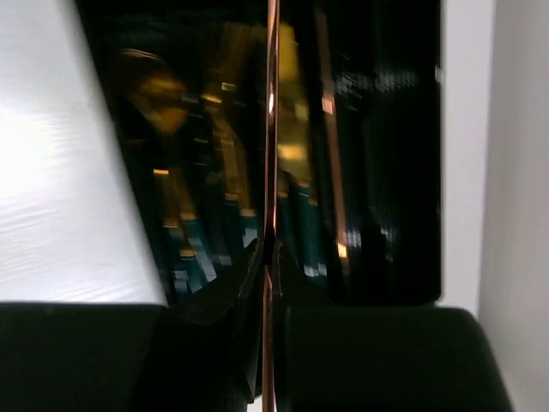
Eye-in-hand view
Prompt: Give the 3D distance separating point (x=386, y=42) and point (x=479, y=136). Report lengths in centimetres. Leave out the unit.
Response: 16.1

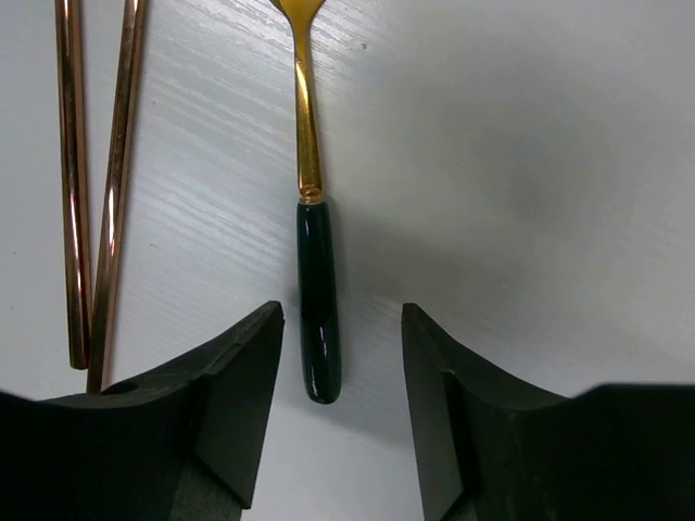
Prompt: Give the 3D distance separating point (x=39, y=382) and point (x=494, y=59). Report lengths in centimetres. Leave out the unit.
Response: 21.6

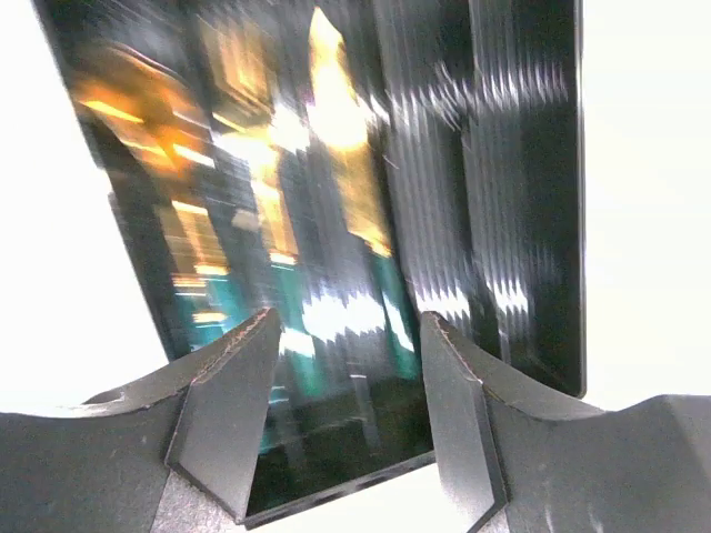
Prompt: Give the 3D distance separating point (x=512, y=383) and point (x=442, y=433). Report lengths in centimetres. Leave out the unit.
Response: 3.3

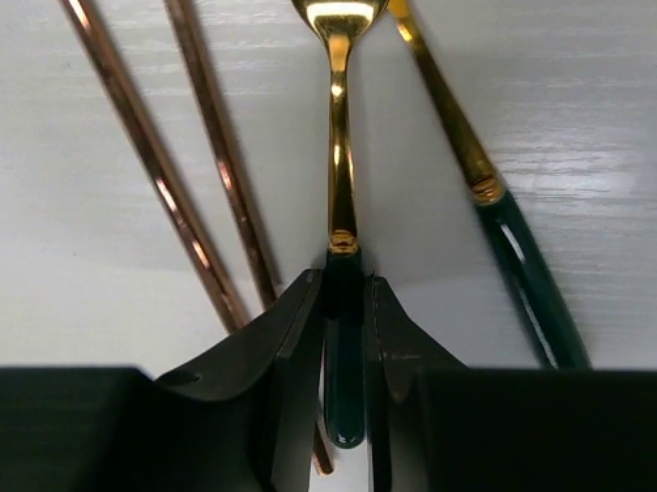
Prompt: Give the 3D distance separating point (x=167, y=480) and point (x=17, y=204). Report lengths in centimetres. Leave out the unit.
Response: 12.9

